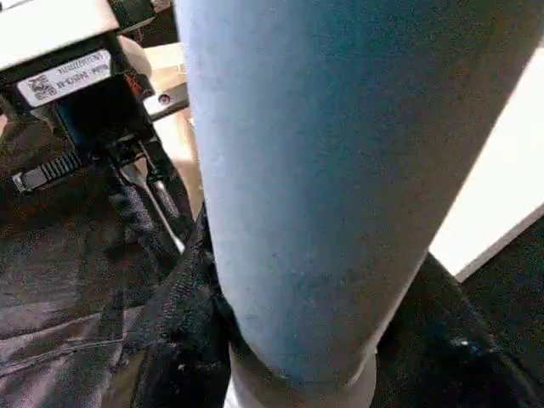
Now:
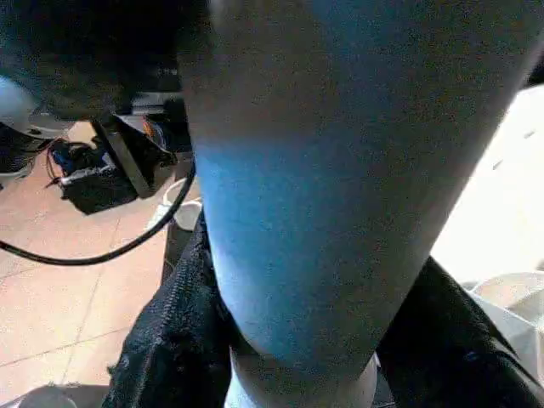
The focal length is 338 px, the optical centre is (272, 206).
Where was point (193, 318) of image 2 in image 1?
on the gripper
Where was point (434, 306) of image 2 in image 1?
on the gripper
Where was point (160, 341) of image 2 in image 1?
on the gripper
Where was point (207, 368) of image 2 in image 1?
on the gripper
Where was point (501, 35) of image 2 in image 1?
on the gripper
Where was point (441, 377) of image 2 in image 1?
on the gripper
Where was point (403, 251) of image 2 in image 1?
on the gripper
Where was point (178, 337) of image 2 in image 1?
on the gripper
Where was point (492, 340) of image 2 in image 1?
on the gripper
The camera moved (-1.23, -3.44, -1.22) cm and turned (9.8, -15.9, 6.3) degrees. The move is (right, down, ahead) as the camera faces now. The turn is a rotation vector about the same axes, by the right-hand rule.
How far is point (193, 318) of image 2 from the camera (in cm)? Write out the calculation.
In image 1: it moves with the camera, so can't triangulate
Depth ≈ 6.6 cm
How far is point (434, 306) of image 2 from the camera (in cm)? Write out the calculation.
In image 1: it moves with the camera, so can't triangulate
Depth ≈ 6.9 cm
